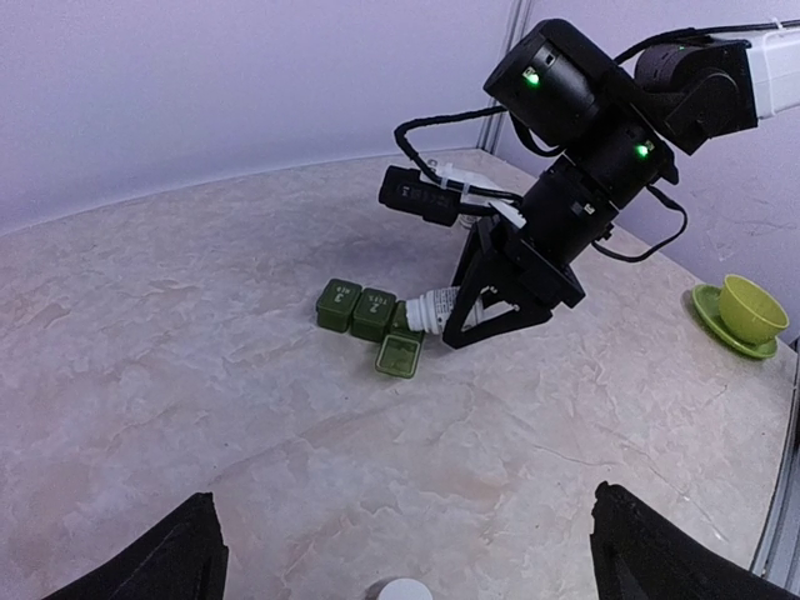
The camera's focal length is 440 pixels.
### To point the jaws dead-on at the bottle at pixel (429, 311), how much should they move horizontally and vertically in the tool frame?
21 millimetres right, 64 millimetres down.

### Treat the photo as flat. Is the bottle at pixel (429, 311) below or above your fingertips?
Above.

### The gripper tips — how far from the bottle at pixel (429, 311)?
238 millimetres.

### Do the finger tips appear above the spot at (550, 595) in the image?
Yes.

